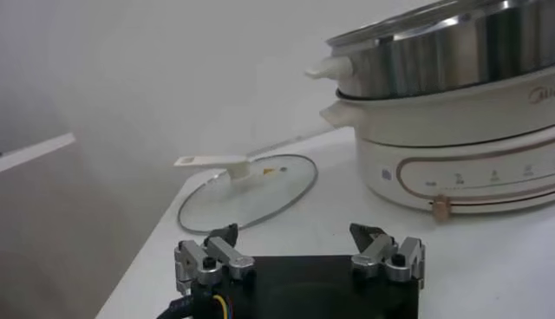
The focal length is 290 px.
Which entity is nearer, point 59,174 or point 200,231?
point 200,231

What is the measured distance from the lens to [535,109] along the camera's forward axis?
253mm

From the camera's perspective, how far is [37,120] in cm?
75.2

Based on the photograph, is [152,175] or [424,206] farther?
[152,175]

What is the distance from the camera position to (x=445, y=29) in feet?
0.81

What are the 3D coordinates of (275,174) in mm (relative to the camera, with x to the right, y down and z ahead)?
(-5, 21, 578)

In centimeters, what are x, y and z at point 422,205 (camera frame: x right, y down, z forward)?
(16.6, 4.8, 32.6)

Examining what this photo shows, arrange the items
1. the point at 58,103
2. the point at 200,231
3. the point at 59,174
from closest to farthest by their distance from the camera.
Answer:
the point at 200,231, the point at 58,103, the point at 59,174

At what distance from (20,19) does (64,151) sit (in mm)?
324

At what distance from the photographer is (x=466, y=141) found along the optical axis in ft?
0.90

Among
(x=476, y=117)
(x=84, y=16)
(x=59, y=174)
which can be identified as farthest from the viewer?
(x=59, y=174)

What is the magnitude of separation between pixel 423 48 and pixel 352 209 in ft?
0.74

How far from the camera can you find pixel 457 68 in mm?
254

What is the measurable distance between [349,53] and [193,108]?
1.685 feet

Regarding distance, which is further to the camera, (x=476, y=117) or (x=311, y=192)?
(x=311, y=192)

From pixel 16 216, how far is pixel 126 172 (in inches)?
15.37

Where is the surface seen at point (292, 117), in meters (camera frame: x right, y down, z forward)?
(0.039, -0.122, 0.747)

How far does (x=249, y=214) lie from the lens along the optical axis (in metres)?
0.48

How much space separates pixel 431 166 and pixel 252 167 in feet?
1.22

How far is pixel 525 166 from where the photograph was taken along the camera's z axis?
0.876ft

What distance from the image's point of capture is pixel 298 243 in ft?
1.24

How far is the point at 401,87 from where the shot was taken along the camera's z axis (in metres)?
0.29

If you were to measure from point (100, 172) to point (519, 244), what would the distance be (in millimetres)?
910
